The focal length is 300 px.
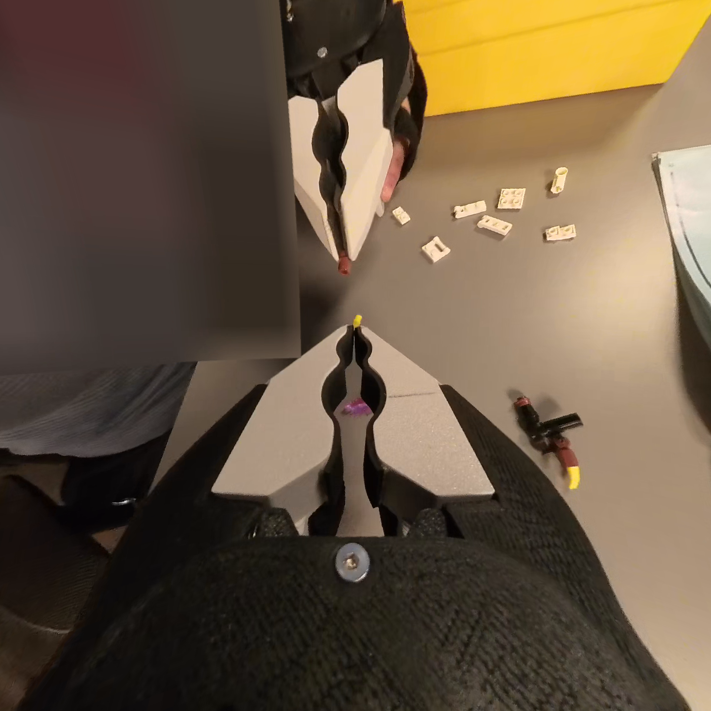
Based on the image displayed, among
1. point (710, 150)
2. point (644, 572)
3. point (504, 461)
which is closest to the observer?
point (504, 461)

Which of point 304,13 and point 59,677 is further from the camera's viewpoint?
point 304,13

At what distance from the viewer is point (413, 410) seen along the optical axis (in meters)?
0.086

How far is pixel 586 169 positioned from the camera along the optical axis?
0.213 metres

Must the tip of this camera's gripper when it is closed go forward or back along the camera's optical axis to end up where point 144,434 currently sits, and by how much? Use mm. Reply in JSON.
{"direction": "forward", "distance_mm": 169}

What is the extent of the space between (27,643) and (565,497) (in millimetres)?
501

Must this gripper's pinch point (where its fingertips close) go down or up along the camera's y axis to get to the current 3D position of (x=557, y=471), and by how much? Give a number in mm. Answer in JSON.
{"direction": "down", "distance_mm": 74}

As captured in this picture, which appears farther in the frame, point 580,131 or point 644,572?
point 580,131

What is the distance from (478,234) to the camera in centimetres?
22.1

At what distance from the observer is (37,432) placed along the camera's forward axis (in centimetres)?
25.5

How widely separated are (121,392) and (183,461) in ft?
0.895

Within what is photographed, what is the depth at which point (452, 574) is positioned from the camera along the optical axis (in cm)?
4.9

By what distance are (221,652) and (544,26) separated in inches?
13.45

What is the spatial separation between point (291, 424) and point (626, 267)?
0.220 m

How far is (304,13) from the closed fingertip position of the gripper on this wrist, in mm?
179

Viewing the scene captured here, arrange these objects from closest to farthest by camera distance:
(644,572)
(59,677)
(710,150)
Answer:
(59,677), (644,572), (710,150)

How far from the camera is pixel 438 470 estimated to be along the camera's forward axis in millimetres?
69

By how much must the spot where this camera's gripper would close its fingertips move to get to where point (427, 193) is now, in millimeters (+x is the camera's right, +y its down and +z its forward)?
(61, -121, 96)

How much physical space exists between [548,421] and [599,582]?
0.121m

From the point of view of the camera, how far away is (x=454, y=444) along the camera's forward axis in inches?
2.99

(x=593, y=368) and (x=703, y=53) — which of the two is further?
(x=703, y=53)

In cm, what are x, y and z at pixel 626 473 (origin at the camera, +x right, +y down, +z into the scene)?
(13.4, 5.8, 14.7)

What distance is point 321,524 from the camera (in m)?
0.181

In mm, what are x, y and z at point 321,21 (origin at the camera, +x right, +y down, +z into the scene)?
(-18, -181, 162)

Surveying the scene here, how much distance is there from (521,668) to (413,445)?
4.1cm

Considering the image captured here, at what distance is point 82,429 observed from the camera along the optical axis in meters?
0.281

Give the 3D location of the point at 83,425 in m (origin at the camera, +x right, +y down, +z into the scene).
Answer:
(-0.253, 0.065, 0.277)
